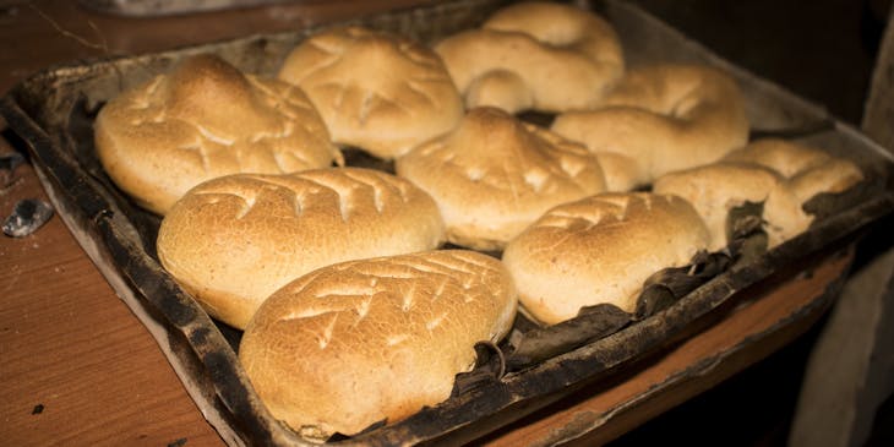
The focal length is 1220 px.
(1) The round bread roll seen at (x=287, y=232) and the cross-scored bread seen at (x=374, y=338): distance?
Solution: 8.4 cm or so.
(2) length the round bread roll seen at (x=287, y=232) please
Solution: That's around 13.4 cm.
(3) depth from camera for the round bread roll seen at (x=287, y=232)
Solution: I'd estimate 57.8 cm.
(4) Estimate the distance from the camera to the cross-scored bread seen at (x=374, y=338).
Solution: Close to 52.3 cm.
